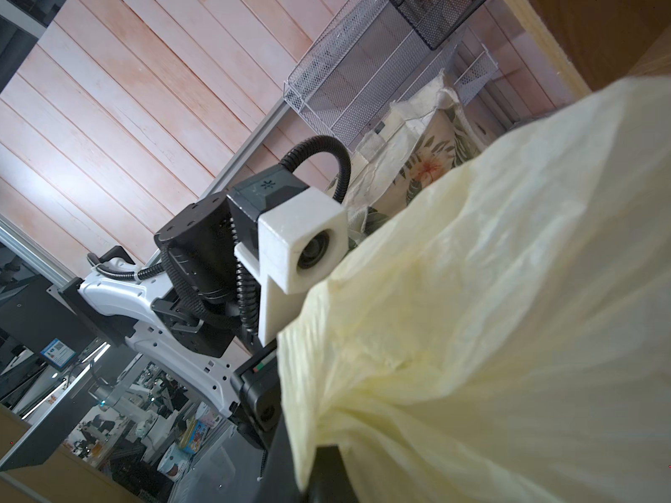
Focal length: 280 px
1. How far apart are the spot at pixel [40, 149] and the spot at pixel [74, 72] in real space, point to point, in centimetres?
19.2 cm
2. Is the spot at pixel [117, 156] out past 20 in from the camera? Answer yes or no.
yes
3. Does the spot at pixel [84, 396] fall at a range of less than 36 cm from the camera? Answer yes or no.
no
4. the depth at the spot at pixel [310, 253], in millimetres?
114 mm
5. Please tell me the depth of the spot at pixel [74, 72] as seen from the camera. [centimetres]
58.1 cm
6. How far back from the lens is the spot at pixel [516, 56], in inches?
24.6 in
